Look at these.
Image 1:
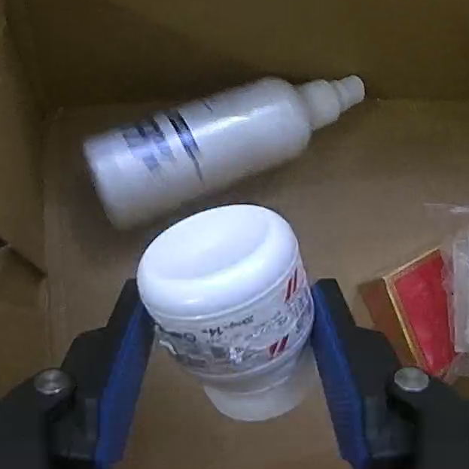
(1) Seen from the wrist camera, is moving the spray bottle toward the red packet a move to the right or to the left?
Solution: Right
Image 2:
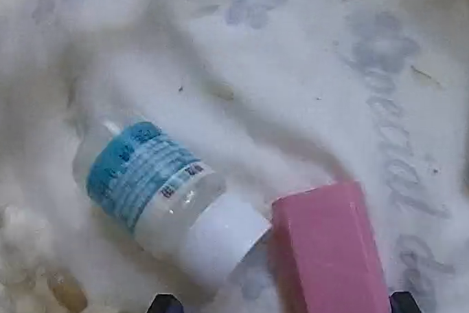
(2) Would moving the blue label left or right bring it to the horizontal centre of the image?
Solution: Right
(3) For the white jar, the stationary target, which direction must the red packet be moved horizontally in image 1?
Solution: Left
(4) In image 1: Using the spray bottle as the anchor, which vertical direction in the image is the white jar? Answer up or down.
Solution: Down
